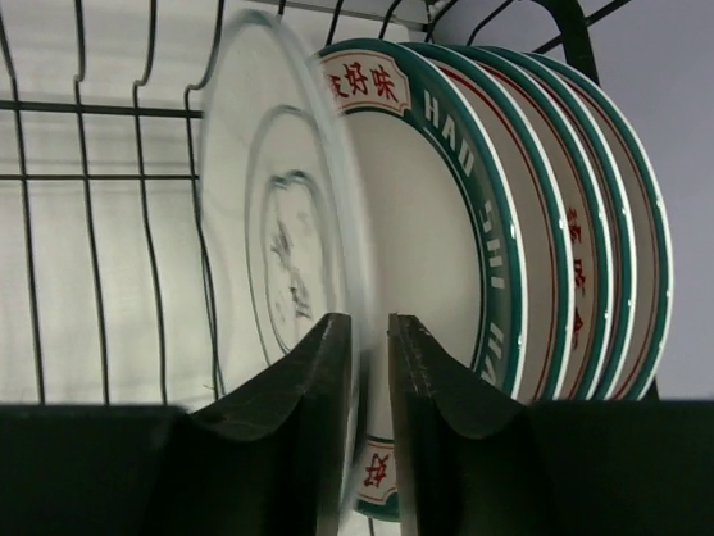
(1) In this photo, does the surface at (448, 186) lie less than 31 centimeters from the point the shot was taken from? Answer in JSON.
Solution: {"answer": true}
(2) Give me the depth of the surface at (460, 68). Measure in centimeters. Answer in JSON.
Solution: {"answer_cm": 17.9}
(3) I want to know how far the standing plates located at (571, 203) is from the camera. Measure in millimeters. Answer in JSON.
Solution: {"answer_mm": 164}
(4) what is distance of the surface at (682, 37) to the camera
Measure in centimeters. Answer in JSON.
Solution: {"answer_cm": 26.5}
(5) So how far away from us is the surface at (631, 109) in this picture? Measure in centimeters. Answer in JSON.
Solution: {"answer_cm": 29.5}
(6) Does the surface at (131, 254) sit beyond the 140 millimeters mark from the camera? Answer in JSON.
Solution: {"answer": true}
